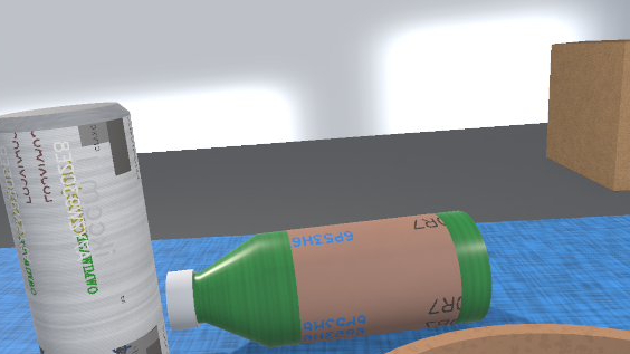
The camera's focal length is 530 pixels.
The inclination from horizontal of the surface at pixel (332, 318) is 78°.
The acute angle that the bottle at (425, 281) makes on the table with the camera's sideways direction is 9°.
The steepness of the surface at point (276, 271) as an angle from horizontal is 50°.
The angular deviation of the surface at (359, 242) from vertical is 60°.
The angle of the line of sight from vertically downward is 77°.
